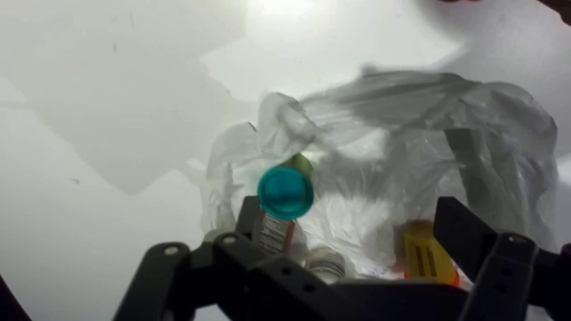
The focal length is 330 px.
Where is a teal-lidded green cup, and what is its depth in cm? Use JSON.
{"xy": [286, 185], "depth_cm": 29.1}
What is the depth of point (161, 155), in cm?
36.4
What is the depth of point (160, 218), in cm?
39.9
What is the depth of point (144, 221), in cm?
40.5
